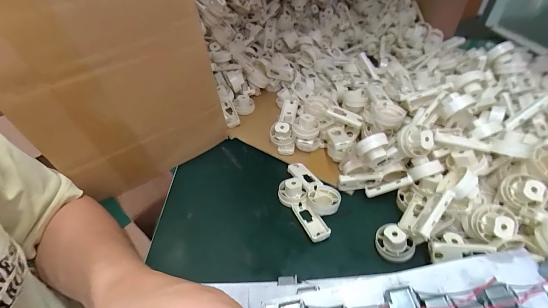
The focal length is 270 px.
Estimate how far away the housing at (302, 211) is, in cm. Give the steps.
Endpoints: (283, 180), (321, 241)
Real size ≈ 8.9 cm
Size in pixels = √((321 - 283)² + (241 - 180)²) = 72 px
Depth = focal length × real size / size in pixels = 270 × 8.9 / 72 = 33.4 cm
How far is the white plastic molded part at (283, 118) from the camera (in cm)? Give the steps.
Endpoints: (288, 99), (277, 146)
Real size ≈ 7.7 cm
Size in pixels = √((288 - 277)² + (146 - 99)²) = 48 px
Depth = focal length × real size / size in pixels = 270 × 7.7 / 48 = 43.3 cm
